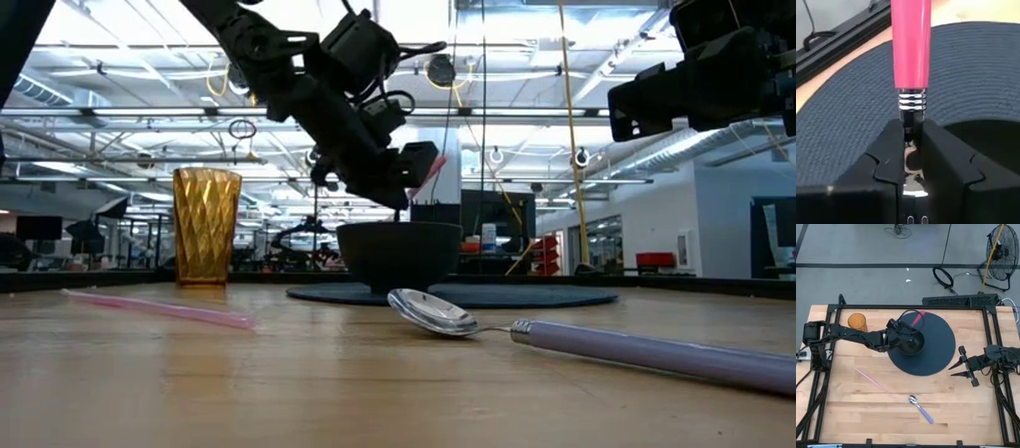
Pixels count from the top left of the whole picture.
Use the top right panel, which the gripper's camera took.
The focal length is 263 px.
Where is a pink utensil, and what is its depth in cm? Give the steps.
Position in the image: (912, 7)
Opposite edges: (893, 38), (929, 38)
Size in pixels = 929 − 893 = 36 px
Actual size ≈ 1.3 cm
Distance = focal length × actual size / size in pixels = 263 × 1.3 / 36 = 9.5 cm
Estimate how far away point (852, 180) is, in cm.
6.0
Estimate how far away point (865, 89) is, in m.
0.264
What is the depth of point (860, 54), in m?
0.306
